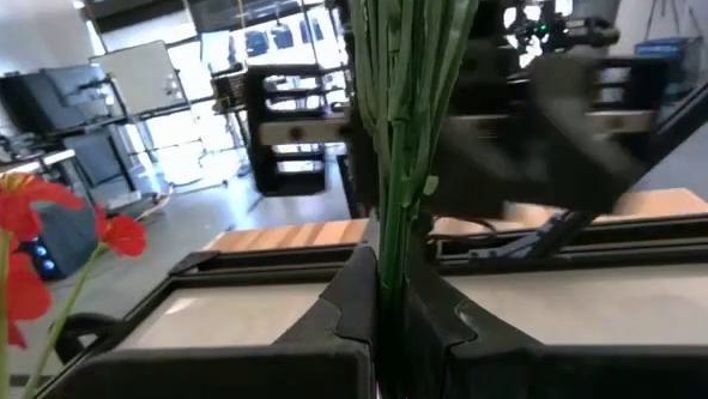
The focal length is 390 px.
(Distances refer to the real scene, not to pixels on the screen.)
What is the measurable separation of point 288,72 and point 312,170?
0.042 meters

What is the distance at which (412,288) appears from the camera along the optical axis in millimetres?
81

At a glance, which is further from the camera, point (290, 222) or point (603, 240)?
point (290, 222)

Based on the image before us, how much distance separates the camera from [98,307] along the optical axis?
2310 millimetres

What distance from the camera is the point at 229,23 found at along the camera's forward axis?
3872 mm

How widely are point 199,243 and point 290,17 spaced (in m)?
2.371

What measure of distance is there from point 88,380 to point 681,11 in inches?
173.05

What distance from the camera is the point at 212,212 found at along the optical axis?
3422mm

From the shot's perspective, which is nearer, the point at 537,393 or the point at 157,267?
the point at 537,393

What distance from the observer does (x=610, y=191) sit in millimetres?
123

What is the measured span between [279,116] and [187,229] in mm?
3321

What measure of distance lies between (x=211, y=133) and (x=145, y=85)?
73.8cm

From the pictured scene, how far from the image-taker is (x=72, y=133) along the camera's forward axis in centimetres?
315.9

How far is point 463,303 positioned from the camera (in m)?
0.073

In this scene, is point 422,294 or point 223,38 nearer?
point 422,294

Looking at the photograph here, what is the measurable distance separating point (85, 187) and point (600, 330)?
3.800m

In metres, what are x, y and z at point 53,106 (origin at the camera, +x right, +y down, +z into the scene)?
(-2.445, -0.760, 3.082)

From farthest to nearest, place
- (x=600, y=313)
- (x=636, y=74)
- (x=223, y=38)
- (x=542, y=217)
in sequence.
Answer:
(x=223, y=38) > (x=542, y=217) > (x=600, y=313) > (x=636, y=74)

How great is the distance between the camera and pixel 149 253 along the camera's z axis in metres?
2.909

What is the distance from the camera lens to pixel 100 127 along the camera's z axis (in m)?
3.369

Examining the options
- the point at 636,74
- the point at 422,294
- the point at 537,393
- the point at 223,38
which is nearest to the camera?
the point at 537,393

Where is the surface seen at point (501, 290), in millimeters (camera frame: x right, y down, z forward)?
(162, 100, 429)

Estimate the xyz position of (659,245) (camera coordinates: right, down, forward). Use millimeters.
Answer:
(331, 49, 421)
